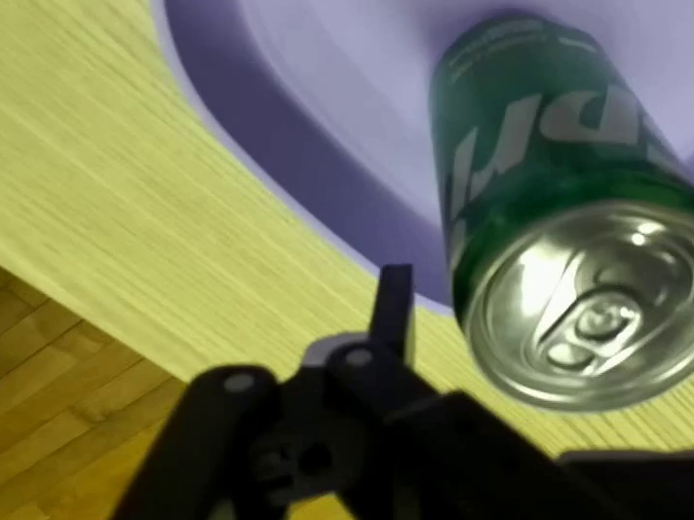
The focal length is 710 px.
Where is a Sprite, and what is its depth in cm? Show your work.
Pixel: (579, 215)
Opposite edges: (448, 264), (677, 160)
Apparent span = √((677 − 448)² + (264 − 160)²) = 252 px
True span ≈ 5.0 cm
Distance from the camera = focal length × true span / apparent span = 710 × 5.0 / 252 = 14.1 cm
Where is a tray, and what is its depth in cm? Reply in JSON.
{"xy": [344, 2], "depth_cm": 21.2}
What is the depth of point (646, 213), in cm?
12.9
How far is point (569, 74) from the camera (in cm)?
17.1
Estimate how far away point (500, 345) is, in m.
0.142
